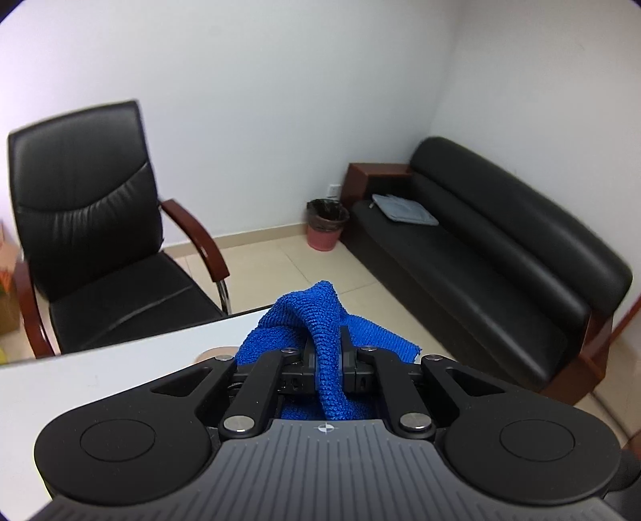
(1) Looking at this photo, is the surface at (216,27) or the surface at (414,332) farther from where the picture was taken? Answer in a sentence.
Solution: Comparing how far the surface at (216,27) and the surface at (414,332) are from the camera, the farther is the surface at (414,332).
(2) Looking at this photo, is the surface at (148,216) or the surface at (205,159) farther from where the picture was taken? Answer in a sentence.
Solution: Comparing how far the surface at (148,216) and the surface at (205,159) are from the camera, the farther is the surface at (205,159).
(3) Looking at this photo, is the surface at (575,364) or the surface at (288,42) farther from where the picture was taken? Answer in a sentence.
Solution: Comparing how far the surface at (575,364) and the surface at (288,42) are from the camera, the farther is the surface at (288,42).
